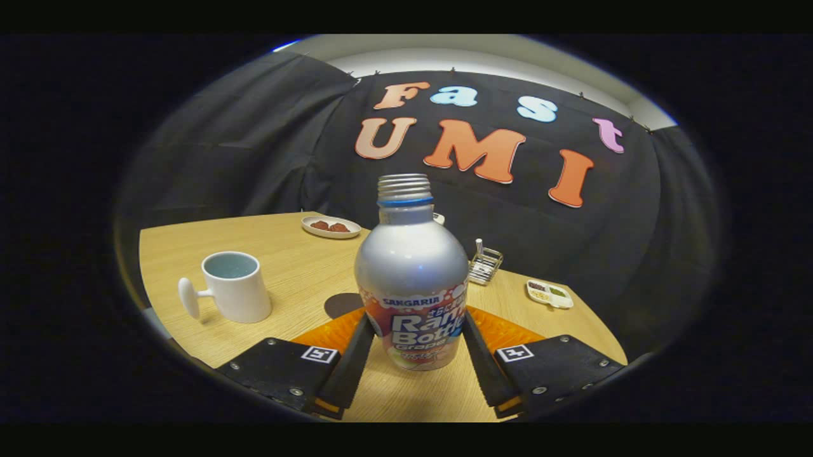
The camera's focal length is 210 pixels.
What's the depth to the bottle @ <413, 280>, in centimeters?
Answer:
approx. 9.1 centimeters
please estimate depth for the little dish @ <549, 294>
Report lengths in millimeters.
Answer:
approx. 489 millimeters
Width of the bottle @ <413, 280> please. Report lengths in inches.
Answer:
approx. 2.3 inches
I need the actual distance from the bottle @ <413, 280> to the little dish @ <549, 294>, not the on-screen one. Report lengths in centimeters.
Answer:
approx. 58.9 centimeters
